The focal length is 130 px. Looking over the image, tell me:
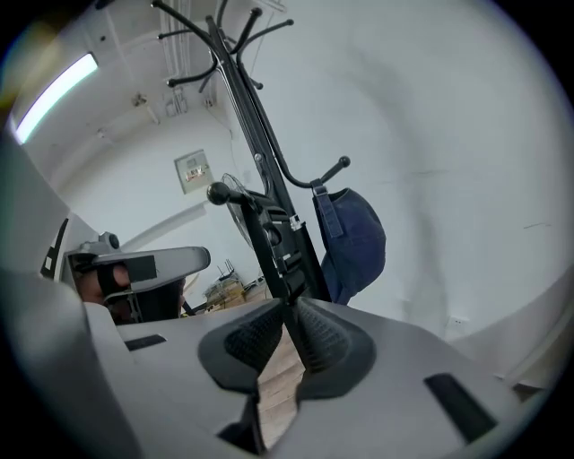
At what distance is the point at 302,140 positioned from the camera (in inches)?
27.15

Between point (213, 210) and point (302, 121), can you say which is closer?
point (302, 121)

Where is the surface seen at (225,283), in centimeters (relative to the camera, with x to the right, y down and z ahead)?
(-97.6, 83.9, 191.5)

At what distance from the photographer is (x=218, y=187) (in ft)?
0.383

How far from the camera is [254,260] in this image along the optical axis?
2.195 metres

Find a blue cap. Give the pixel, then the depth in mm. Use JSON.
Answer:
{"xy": [354, 241], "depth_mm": 196}

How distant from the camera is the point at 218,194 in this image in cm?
11.6

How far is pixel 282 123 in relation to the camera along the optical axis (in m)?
0.769

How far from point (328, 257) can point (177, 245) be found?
2305 millimetres

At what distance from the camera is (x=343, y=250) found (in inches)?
7.94

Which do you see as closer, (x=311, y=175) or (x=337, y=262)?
(x=337, y=262)

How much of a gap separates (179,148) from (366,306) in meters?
2.941

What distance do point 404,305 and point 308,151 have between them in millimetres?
962

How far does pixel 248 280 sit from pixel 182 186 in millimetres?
1825

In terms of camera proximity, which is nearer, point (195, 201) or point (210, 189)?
point (210, 189)

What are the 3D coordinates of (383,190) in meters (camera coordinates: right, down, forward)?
(0.355, -0.147, 0.438)

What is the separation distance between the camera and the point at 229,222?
2000mm

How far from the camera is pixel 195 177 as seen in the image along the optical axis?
1720 mm
